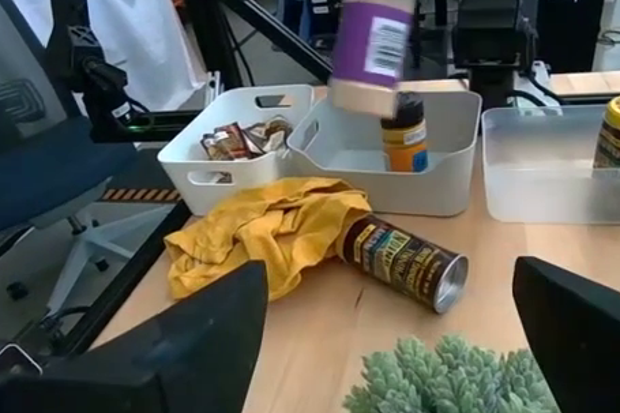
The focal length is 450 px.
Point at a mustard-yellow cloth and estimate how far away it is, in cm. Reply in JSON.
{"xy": [274, 225], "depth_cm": 40.6}
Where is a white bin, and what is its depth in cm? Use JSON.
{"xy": [192, 171], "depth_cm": 48.6}
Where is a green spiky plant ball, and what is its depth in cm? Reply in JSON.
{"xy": [455, 397], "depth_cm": 16.5}
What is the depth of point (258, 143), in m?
0.57
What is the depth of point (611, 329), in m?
0.07
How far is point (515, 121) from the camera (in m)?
0.51
